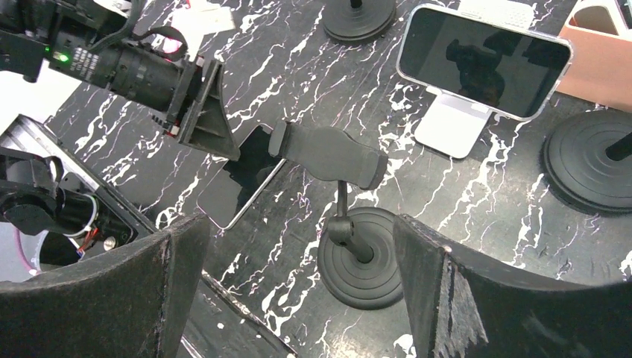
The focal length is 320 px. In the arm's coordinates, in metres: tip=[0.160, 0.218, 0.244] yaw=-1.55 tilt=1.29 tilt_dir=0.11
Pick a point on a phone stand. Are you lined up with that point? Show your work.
Phone stand: pixel (356, 261)
Spot straight below the gripper: (367, 275)
Error right in the picture: about -0.011 m
Error up in the picture: about 0.014 m
Picture right, in the arm's axes = (cos(yaw), sin(yaw)) = (cos(-1.55), sin(-1.55)) = (0.021, -1.000)
Picture up, in the arm's axes = (-sin(yaw), cos(yaw)) = (1.000, 0.021)
Move = error right * picture right + error up * picture up = -0.011 * (0.021, -1.000) + 0.014 * (1.000, 0.021) = (0.014, 0.011) m
New position = tip + move = (0.160, 0.218) + (0.014, 0.011) = (0.174, 0.229) m
Length of the move = sqrt(0.014^2 + 0.011^2) = 0.018 m
Lined up (within 0.02 m)? 0.018 < 0.02, so yes
